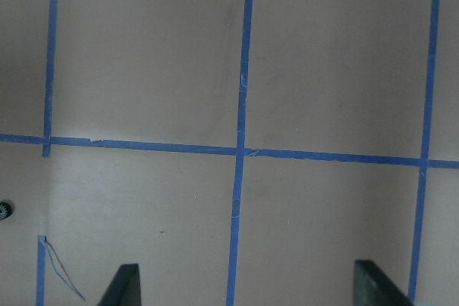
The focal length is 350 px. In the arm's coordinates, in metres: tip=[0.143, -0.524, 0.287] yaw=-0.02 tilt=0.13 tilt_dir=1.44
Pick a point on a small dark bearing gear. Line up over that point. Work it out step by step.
Small dark bearing gear: pixel (1, 211)
Spot straight below the gripper: (225, 193)
Offset right in the image ≈ -0.287 m
Offset up in the image ≈ -0.016 m
Image right, in the arm's axes = (cos(yaw), sin(yaw)) = (cos(-0.02), sin(-0.02)) = (1.000, -0.020)
Image up, in the arm's axes = (-sin(yaw), cos(yaw)) = (0.020, 1.000)
Move = offset right * image right + offset up * image up = -0.287 * (1.000, -0.020) + (-0.016) * (0.020, 1.000) = (-0.287, -0.010) m
Goal = tip + move = (0.143, -0.524) + (-0.287, -0.010) = (-0.144, -0.534) m
Length of the move = sqrt((-0.287)^2 + (-0.010)^2) = 0.287 m
Lined up before moving (within 0.02 m)? 0.287 >= 0.02, so no
